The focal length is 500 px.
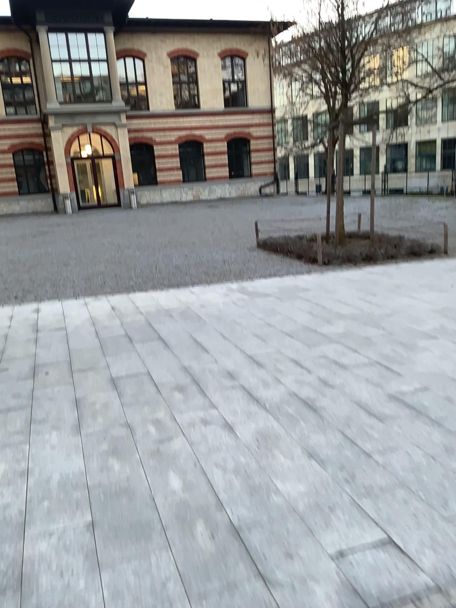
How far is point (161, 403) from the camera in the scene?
356cm

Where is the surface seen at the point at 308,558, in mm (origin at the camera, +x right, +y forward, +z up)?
(335, 2059, -1067)

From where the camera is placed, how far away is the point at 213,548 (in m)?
2.13

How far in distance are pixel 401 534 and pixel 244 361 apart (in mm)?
2303

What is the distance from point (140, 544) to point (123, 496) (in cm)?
37

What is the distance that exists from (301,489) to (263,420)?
78 cm

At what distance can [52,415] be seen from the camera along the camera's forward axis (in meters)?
3.45

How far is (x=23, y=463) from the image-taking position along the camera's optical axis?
286cm

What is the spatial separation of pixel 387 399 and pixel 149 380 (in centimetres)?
180

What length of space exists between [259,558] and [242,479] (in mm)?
558

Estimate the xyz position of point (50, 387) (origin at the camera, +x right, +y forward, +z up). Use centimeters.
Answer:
(-139, 394, -70)

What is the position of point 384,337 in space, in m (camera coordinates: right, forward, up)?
(1.50, 4.77, -0.38)

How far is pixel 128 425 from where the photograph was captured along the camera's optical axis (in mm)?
3254

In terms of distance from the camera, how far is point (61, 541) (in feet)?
7.23

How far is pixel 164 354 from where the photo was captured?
459 cm

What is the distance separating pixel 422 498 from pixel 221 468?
3.35ft

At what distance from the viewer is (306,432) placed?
3.09 metres

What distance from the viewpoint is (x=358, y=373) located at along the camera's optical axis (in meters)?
3.98
